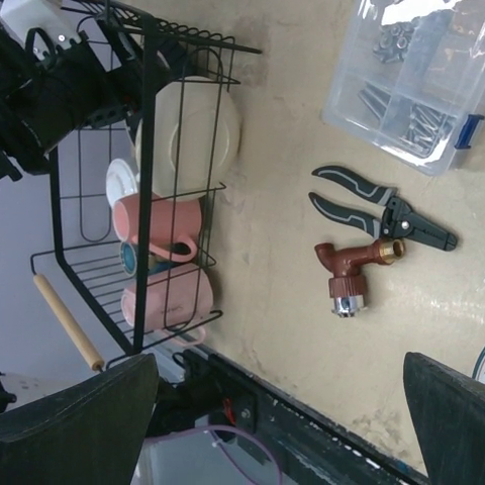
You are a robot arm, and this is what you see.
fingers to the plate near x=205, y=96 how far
419 millimetres.

